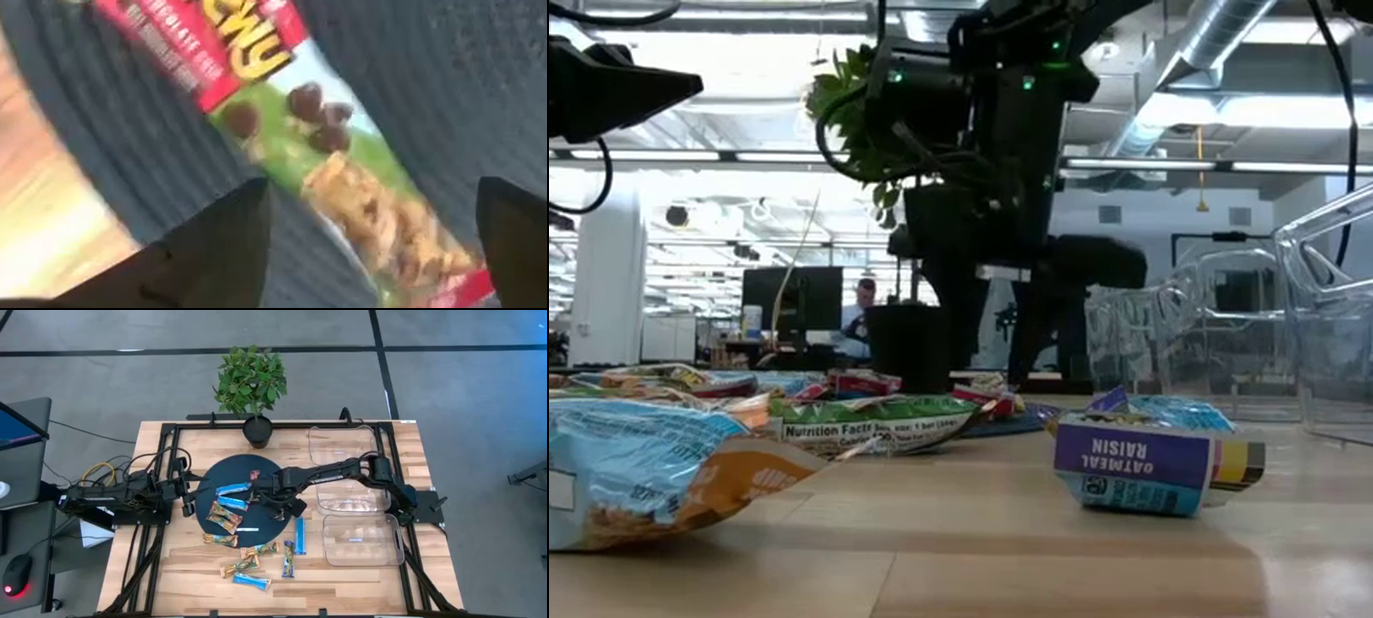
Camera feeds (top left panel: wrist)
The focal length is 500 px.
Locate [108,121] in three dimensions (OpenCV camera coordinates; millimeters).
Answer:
(-38, -8, 122)

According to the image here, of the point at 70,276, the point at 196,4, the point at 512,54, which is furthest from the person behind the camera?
the point at 70,276

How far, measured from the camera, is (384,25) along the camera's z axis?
0.12 metres

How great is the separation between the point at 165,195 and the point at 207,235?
0.182 ft

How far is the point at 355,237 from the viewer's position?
0.367 feet

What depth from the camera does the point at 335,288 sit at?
0.486 ft

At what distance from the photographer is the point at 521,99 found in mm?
125

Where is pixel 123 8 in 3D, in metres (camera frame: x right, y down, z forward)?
(-0.028, -0.028, 0.096)

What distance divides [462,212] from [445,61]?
0.05 meters

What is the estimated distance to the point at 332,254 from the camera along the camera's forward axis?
0.469 feet

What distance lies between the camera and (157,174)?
0.422 ft

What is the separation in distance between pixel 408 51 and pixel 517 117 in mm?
37

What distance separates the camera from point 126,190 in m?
0.13

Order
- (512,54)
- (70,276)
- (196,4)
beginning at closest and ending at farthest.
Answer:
(196,4), (512,54), (70,276)

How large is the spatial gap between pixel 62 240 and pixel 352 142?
0.264 ft

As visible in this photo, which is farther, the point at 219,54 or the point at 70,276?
the point at 70,276

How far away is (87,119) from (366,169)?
65 millimetres

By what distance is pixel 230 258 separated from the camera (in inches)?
3.11

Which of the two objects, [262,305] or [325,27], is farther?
[262,305]

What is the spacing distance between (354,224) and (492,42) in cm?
5.7

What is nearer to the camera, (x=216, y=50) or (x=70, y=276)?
(x=216, y=50)

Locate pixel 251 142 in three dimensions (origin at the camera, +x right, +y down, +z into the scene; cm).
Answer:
(-0.4, -0.2, 10.4)

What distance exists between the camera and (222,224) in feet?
0.27
